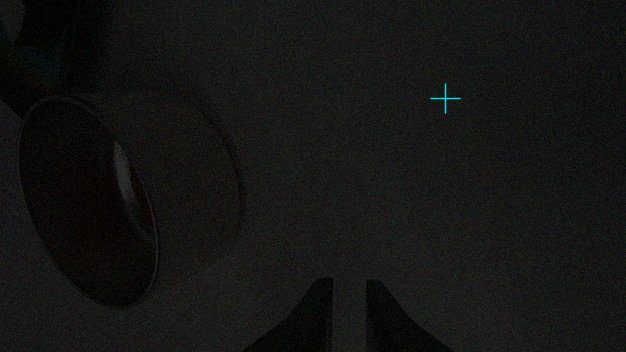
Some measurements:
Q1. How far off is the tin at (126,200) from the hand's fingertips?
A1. 23.2 centimetres

